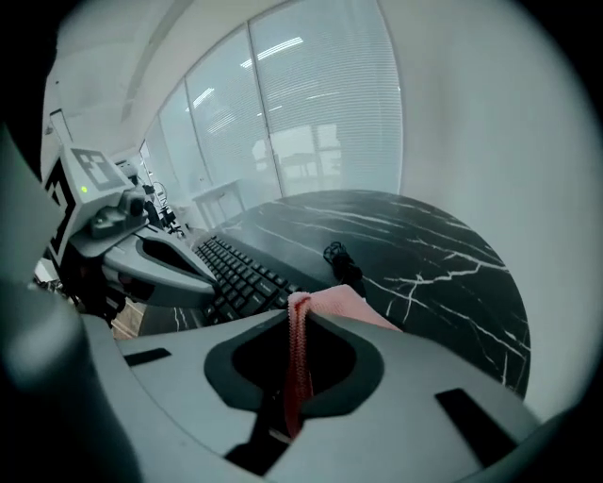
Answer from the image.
Judging by eye, the spot at [311, 262] is 246 millimetres from the camera.
The distance between the lens and the spot at [305, 108] is 870 millimetres.
Measured from the camera, the spot at [330, 256] is 239 millimetres away.
